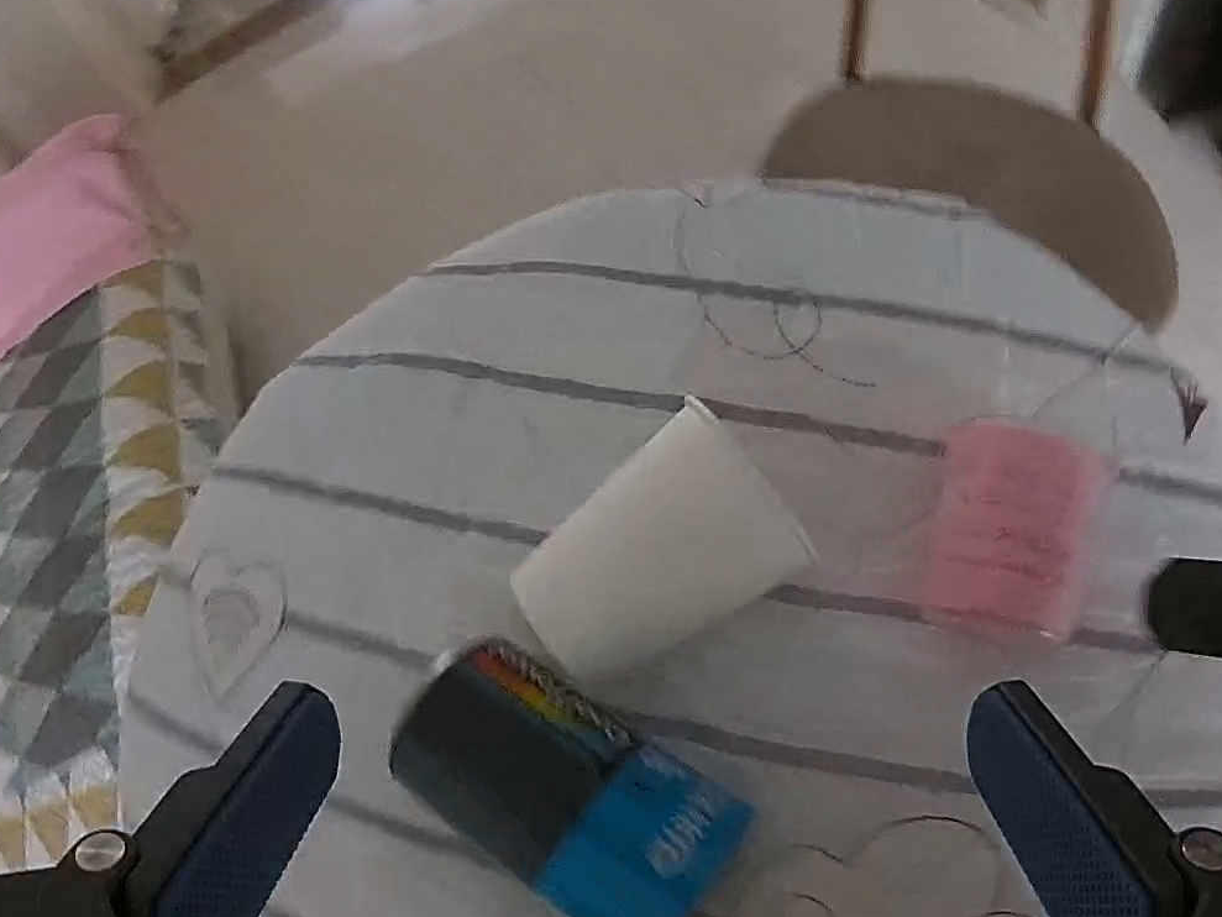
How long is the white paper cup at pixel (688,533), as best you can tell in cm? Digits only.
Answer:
8.8
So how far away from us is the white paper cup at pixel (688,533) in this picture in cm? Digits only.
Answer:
23.1
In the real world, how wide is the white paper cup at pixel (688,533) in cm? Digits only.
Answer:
5.6
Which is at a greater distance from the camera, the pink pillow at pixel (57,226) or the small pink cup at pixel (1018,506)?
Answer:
pink pillow
